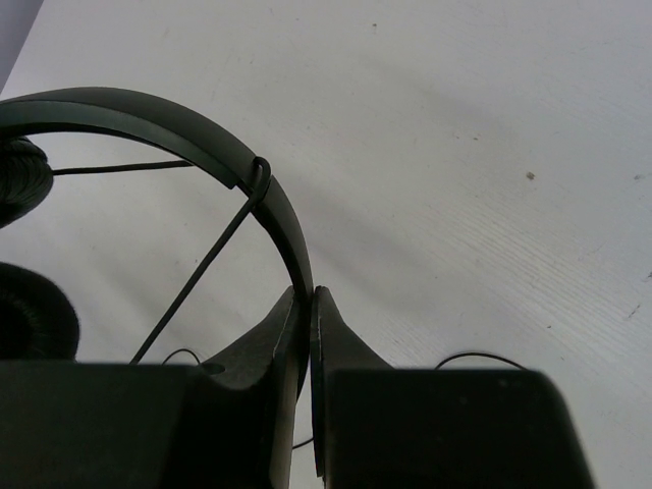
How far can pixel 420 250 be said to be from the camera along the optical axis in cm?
35.9

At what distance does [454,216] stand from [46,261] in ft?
1.81

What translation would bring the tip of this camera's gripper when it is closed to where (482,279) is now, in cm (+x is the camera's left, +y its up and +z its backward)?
(-13.9, -0.8, -18.9)

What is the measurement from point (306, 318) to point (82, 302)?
52.7 cm

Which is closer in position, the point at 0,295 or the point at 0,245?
the point at 0,295

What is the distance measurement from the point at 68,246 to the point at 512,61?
572 millimetres

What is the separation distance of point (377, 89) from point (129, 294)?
37.7 centimetres

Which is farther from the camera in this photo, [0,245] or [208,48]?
[0,245]

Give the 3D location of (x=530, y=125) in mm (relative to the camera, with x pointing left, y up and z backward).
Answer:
(-170, 104, -329)

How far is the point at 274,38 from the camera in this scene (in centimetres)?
43.0

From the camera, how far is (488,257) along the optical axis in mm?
337

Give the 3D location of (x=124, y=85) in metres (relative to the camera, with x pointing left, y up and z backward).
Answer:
(0.263, 0.216, -0.515)

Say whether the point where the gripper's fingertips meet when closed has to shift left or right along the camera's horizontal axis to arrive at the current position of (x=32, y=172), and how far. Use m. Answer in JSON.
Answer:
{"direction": "left", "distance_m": 0.089}

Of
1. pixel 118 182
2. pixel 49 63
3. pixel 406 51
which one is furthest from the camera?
pixel 49 63

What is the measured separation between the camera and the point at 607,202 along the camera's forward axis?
30.6 cm

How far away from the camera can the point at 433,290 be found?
1.158ft

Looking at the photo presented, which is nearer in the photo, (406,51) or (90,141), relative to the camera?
(406,51)

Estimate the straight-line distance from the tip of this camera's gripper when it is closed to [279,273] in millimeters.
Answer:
267

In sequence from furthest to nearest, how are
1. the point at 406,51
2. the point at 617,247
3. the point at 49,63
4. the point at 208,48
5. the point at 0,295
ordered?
the point at 49,63
the point at 208,48
the point at 406,51
the point at 617,247
the point at 0,295

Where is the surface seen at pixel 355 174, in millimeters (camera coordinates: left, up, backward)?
(-28, 74, -387)

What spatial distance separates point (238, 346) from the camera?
0.293 feet

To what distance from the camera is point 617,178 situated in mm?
304

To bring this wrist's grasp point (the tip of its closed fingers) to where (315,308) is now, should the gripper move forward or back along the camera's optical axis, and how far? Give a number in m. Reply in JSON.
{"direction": "back", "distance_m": 0.030}

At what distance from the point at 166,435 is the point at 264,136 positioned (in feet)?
1.39

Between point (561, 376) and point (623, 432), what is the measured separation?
0.178 feet

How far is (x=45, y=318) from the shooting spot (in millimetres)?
170

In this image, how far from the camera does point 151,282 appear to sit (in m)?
0.48
